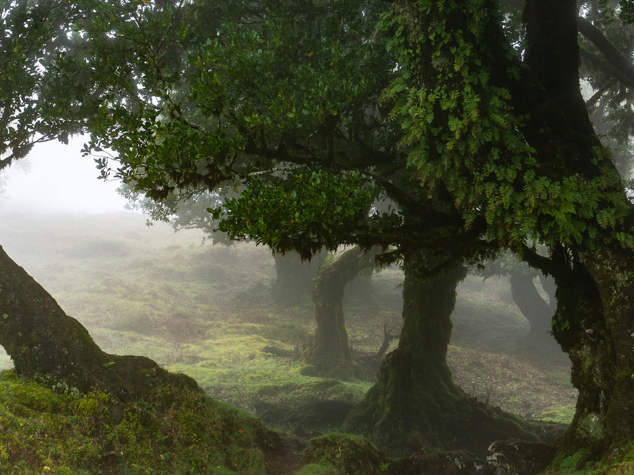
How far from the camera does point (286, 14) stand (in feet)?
33.0

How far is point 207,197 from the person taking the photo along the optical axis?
28.9m

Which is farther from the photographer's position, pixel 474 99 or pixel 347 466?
pixel 347 466

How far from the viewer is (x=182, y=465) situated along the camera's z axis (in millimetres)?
10537

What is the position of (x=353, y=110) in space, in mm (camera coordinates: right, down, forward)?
(684, -2343, 9942)

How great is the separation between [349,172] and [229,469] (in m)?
6.28

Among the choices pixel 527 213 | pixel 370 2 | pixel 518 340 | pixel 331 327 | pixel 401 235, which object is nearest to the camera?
pixel 527 213

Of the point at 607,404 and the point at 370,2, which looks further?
the point at 370,2

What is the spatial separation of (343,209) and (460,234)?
2.26 metres

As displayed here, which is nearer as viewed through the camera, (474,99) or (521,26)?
(474,99)

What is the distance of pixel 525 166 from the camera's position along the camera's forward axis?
7.94m

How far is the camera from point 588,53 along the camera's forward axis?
49.9 ft

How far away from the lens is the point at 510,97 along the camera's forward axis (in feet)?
27.2

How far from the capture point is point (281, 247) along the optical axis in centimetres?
818

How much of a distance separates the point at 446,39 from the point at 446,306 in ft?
33.1

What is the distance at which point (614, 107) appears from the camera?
60.1ft

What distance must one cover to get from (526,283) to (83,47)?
92.8 feet

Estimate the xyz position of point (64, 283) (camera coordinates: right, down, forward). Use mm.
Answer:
(-17259, 3110, 39270)

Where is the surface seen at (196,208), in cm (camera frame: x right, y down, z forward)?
(-694, -177, 3237)

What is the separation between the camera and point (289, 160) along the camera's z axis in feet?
30.3

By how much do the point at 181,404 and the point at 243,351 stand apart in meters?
15.4

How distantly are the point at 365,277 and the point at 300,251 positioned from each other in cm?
2034

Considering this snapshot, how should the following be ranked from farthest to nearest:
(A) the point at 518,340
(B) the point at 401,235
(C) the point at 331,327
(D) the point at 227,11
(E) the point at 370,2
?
(A) the point at 518,340 → (C) the point at 331,327 → (E) the point at 370,2 → (D) the point at 227,11 → (B) the point at 401,235
